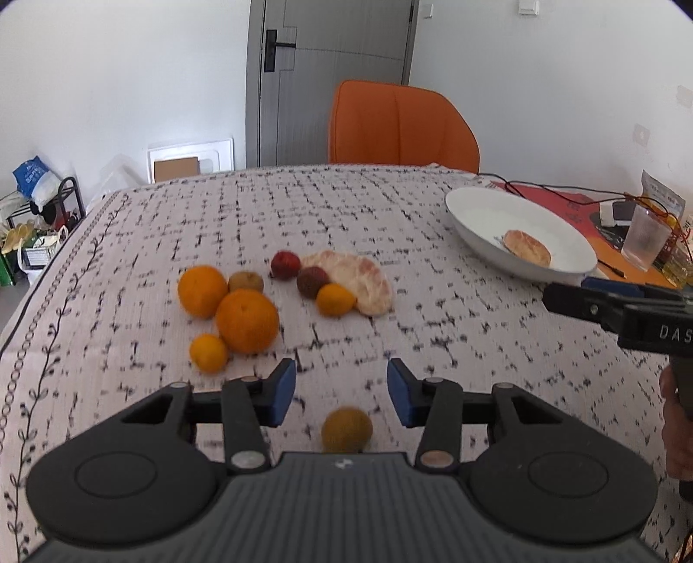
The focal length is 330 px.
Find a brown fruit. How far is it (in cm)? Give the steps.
Position in the image: (311, 278)
Edges: (300, 293), (321, 268)
Size in pixels = √((321 − 300)² + (293 − 268)²) = 33 px
True size ≈ 2.6 cm
Depth = focal length × true size ÷ size in pixels = 330 × 2.6 ÷ 33 = 26.0 cm
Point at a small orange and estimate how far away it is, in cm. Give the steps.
Position in the image: (246, 317)
Edges: (229, 294), (267, 348)
Size in pixels = √((267 − 229)² + (348 − 294)²) = 66 px
True size ≈ 4.2 cm
Depth = focal length × true size ÷ size in pixels = 330 × 4.2 ÷ 66 = 21.0 cm
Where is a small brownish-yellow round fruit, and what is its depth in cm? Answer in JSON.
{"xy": [347, 427], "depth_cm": 15.8}
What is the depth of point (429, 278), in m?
0.292
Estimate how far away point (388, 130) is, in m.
0.782
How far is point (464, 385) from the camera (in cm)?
20.0
